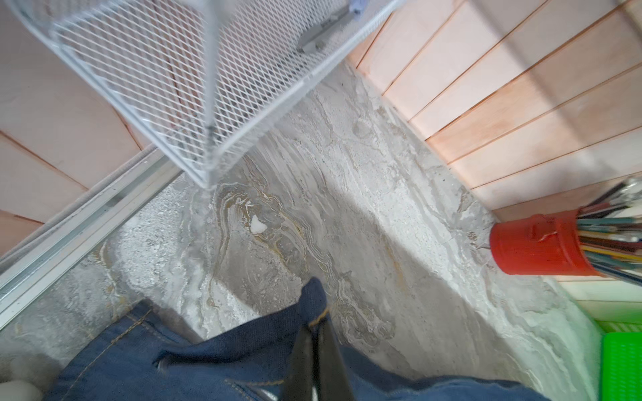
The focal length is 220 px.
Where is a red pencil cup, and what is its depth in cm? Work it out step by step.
Location: (533, 244)
Edge pixels: (539, 214), (546, 274)
Span in the image = √((546 − 539)² + (274 − 214)²) = 60 px
True span ≈ 9.0 cm
Distance = focal length × true span ÷ span in the image = 220 × 9.0 ÷ 60 = 33.0 cm
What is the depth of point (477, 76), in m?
0.330
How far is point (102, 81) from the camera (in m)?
0.126
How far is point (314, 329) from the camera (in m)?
0.088
